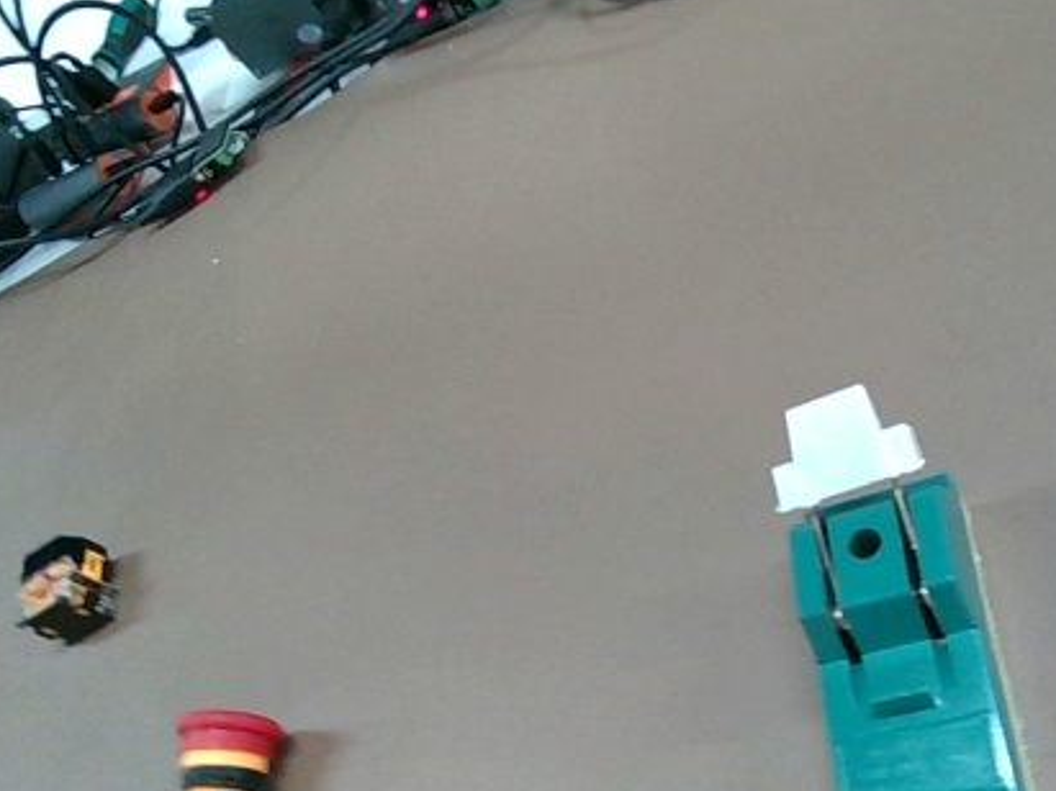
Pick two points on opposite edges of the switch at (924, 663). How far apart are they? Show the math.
True size: about 4.4 cm
Opposite edges: (821, 687), (994, 647)
Apparent size = sqrt((994 - 821)^2 + (687 - 647)^2) = 178 px
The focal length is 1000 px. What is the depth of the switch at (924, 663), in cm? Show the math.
Distance from the camera = focal length * true size / apparent size = 1000 * 4.4 / 178 = 24.7 cm
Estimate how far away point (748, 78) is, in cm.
43.8
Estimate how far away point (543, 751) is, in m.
0.33
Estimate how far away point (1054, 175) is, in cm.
33.6
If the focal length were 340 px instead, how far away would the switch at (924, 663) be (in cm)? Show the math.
Distance from the camera = focal length * true size / apparent size = 340 * 4.4 / 178 = 8.4 cm
